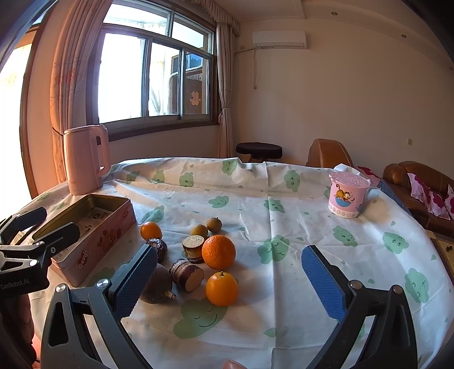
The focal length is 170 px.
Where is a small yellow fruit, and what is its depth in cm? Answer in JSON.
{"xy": [213, 224], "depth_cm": 28.6}
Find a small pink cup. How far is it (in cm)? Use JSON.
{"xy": [349, 187], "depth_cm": 30.4}
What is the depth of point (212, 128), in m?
2.272
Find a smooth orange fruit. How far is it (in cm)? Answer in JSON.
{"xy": [218, 249], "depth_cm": 20.7}
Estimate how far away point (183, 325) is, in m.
0.140
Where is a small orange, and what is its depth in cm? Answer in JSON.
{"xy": [150, 230], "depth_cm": 25.3}
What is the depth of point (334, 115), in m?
1.862
